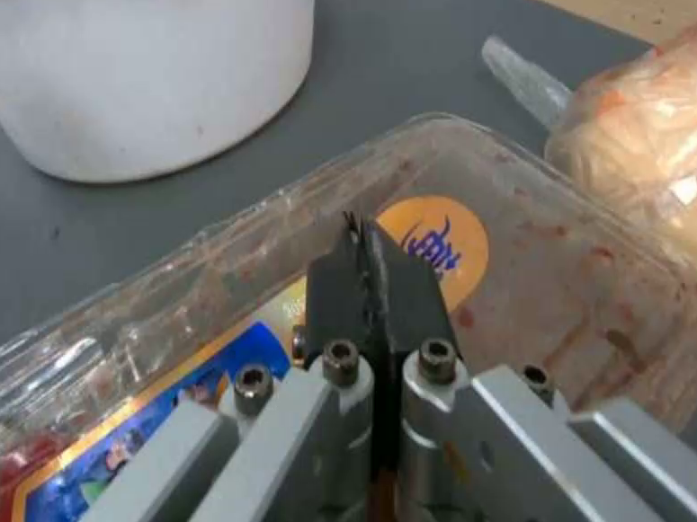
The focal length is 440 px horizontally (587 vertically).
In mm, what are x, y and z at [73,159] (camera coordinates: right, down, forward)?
(-140, -39, 213)

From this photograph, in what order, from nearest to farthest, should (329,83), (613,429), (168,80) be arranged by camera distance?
(613,429), (168,80), (329,83)

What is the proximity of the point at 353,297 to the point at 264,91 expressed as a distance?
148 mm

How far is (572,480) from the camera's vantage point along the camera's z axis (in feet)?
0.216

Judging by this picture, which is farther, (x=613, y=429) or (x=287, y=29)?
(x=287, y=29)

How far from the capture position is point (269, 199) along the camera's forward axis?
20.0cm

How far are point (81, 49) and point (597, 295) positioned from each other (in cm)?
21.0

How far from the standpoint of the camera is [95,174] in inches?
8.64

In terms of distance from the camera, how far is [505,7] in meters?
0.316

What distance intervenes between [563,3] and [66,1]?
1.016ft

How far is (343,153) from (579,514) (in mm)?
186

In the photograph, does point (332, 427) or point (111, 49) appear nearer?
point (332, 427)

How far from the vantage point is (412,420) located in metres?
0.096

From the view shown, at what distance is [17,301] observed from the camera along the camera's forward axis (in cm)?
18.4

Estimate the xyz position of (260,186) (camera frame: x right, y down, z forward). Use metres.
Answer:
(-0.045, -0.029, 0.223)

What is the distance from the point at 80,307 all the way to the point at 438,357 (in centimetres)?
14.3

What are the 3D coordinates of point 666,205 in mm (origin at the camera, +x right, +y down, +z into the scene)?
(99, -13, 141)

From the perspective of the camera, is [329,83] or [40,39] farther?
[329,83]

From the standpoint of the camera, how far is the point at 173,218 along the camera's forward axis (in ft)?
0.695

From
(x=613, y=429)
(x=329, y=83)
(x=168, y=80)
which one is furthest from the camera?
(x=329, y=83)

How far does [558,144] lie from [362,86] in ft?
0.419

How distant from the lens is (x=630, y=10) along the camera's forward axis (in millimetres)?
299

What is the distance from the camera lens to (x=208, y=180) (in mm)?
226
